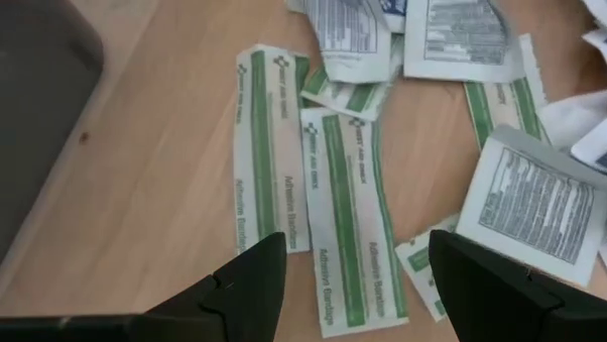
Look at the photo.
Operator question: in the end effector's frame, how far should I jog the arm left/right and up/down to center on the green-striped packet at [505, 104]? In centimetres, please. Right by 6.8 cm, up by 4.0 cm
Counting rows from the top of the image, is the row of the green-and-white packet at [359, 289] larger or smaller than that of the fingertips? Larger
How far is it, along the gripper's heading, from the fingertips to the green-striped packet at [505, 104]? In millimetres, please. ~48 mm
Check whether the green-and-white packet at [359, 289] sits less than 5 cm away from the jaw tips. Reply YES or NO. YES
